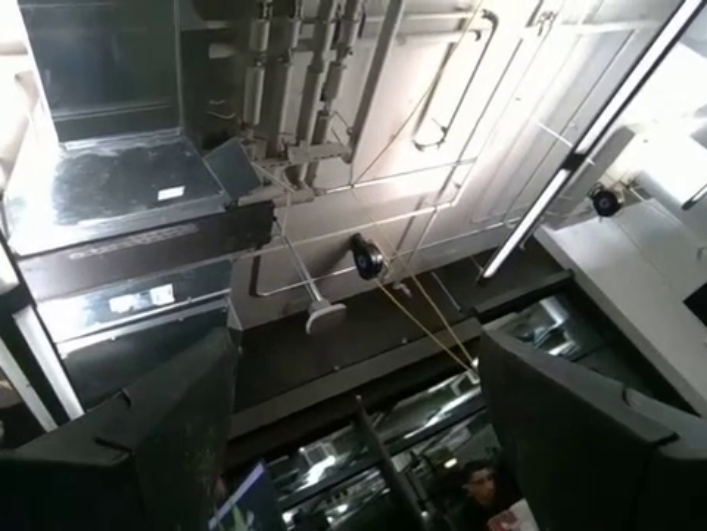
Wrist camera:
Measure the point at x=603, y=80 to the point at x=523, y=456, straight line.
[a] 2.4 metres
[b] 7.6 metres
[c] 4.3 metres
c
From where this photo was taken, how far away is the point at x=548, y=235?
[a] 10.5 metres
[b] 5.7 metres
b
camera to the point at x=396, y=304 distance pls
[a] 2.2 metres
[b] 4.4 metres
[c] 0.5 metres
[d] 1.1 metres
b
